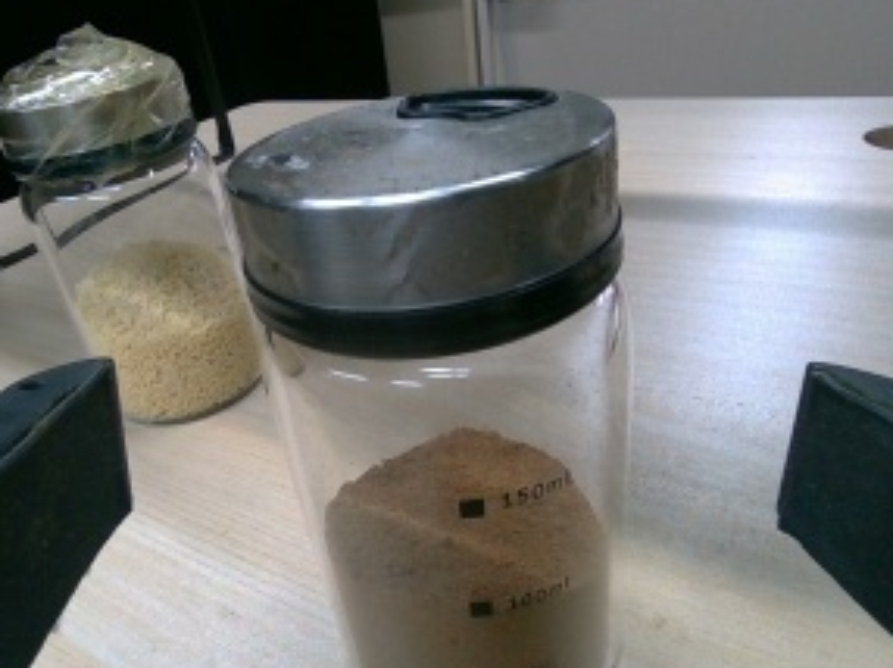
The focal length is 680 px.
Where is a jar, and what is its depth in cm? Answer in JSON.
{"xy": [123, 198], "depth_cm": 19.2}
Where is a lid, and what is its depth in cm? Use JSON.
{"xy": [426, 207], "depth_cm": 7.6}
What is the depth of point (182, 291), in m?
0.21
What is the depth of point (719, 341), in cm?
22.7
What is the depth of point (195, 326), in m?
0.22
